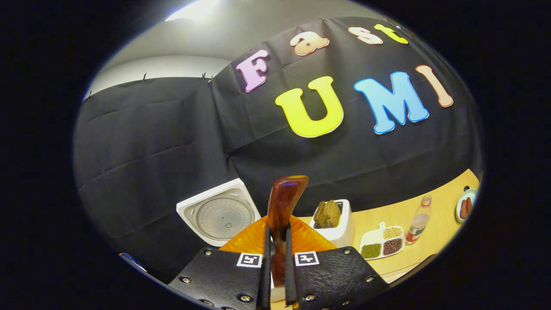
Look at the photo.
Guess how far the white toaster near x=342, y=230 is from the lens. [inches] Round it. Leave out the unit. 12
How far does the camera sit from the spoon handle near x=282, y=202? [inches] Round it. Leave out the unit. 4
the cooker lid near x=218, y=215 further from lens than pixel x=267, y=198 no
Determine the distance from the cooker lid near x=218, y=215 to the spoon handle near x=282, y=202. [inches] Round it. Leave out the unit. 15
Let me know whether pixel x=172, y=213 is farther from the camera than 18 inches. yes
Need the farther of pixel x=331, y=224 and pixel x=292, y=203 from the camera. pixel x=331, y=224
